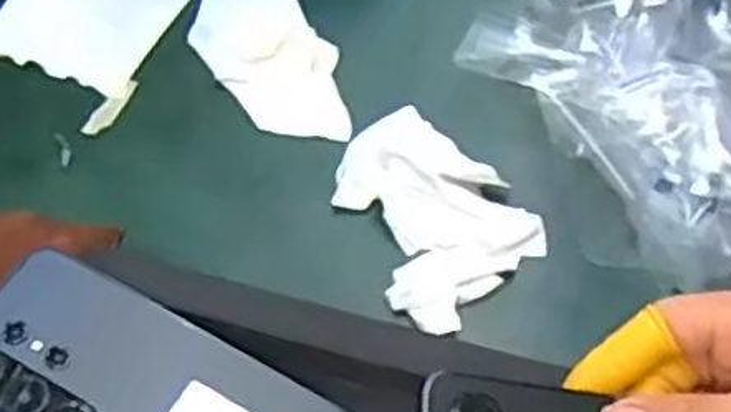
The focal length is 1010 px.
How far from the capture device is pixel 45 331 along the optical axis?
386 millimetres

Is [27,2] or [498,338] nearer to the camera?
[498,338]

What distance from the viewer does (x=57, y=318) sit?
389 mm

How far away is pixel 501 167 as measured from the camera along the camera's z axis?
0.47 m

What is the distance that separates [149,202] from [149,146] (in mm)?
35

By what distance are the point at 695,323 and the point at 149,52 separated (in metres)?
0.31

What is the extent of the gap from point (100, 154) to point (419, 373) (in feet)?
0.67

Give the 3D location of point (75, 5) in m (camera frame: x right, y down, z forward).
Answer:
(-0.157, -0.108, 0.547)

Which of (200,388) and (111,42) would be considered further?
(111,42)

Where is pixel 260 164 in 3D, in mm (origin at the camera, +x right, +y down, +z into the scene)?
(-51, -20, 489)

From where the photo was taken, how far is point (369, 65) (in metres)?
0.52

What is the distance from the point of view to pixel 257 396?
1.263ft

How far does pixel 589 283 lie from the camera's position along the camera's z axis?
0.45 metres

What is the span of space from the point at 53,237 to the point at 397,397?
0.589 ft

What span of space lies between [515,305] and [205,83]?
0.20 meters

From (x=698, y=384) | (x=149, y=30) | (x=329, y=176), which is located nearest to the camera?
(x=698, y=384)

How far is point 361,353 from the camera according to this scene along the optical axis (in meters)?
0.39

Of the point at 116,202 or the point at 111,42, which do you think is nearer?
the point at 116,202

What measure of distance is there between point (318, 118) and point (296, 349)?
0.476ft

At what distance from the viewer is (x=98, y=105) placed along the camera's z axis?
0.51 m

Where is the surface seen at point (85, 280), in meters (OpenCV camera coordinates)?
(-0.112, 0.030, 0.402)

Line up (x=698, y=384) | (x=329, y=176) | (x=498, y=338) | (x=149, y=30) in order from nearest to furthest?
(x=698, y=384) → (x=498, y=338) → (x=329, y=176) → (x=149, y=30)

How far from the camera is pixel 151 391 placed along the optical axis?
1.245 feet
